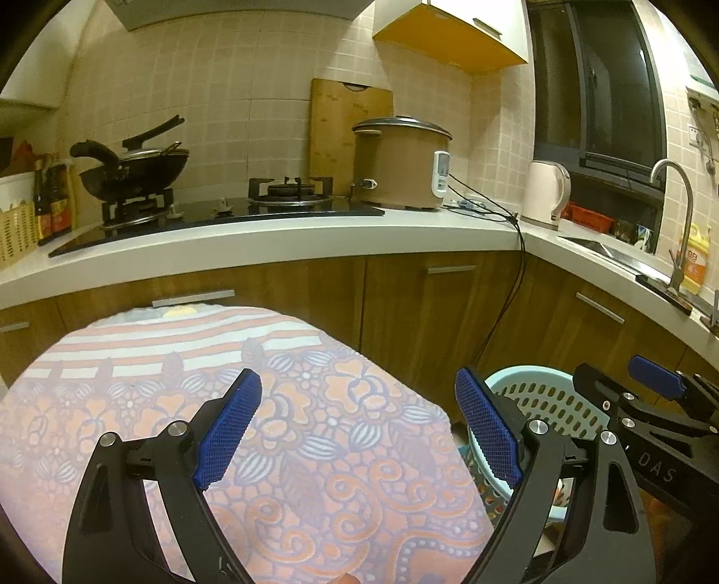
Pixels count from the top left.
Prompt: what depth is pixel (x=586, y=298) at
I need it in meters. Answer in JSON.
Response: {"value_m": 0.464}

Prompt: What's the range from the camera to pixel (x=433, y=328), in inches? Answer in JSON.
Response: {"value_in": 24.8}

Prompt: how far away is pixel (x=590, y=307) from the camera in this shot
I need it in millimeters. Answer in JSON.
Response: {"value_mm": 462}

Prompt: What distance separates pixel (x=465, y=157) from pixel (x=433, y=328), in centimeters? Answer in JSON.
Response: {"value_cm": 92.6}

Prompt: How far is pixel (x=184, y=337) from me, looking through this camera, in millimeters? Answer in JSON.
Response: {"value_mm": 300}

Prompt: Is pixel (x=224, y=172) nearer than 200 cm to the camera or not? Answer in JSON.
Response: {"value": true}

